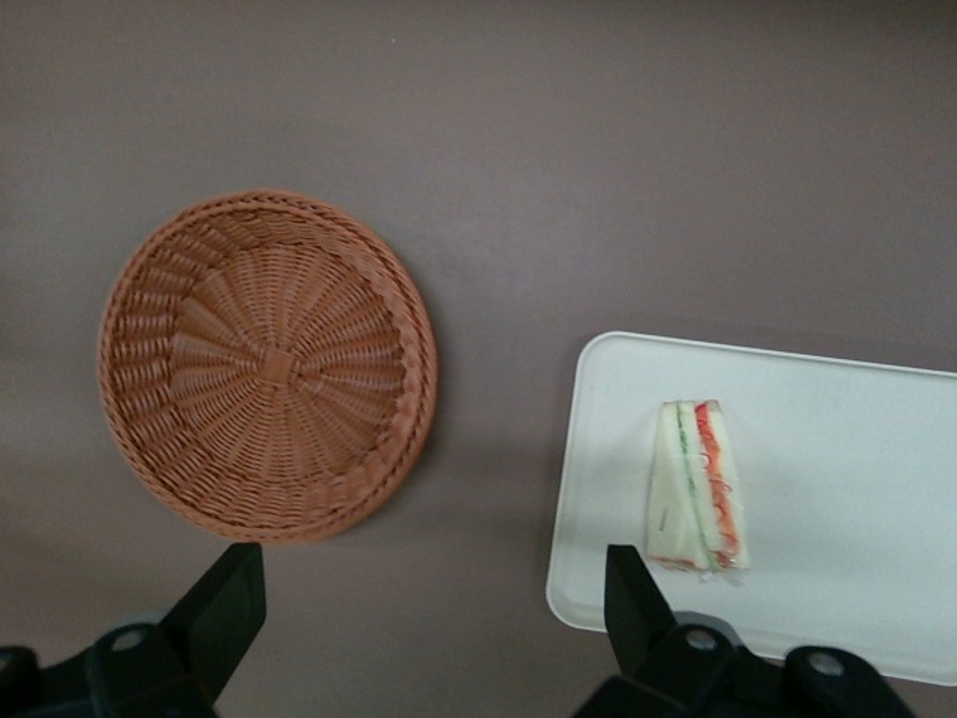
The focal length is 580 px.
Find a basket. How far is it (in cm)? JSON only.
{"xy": [266, 370], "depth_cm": 51.5}
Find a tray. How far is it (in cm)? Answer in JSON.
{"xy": [845, 445], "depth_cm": 49.4}
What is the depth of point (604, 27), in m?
0.491
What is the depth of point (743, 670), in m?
0.100
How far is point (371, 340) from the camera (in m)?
0.507
